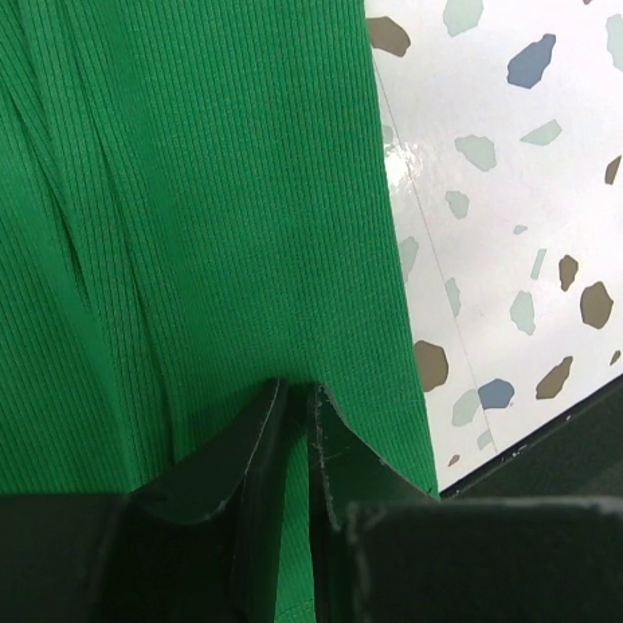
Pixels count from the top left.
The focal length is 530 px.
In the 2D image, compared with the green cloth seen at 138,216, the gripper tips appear lower.
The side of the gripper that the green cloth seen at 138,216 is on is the left.
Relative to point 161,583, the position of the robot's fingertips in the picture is higher.
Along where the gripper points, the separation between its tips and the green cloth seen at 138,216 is 0.018 metres.
